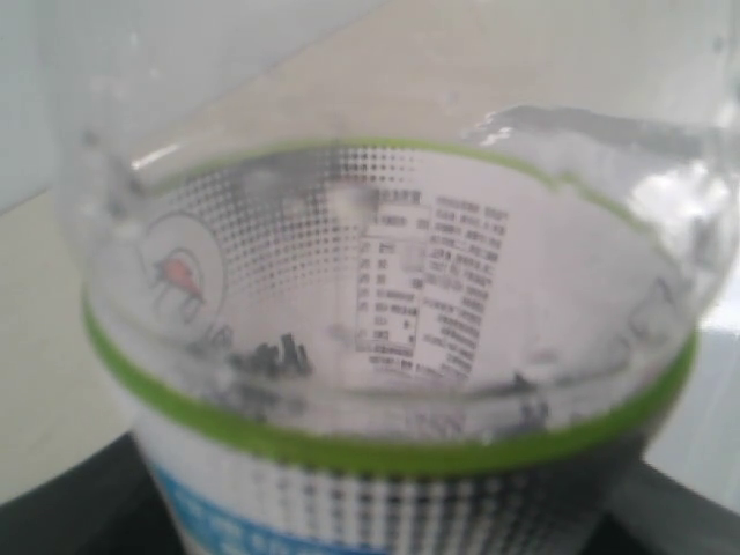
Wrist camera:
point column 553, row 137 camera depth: 38.4 cm
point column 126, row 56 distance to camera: 42.2 cm
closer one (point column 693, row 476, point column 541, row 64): point column 693, row 476
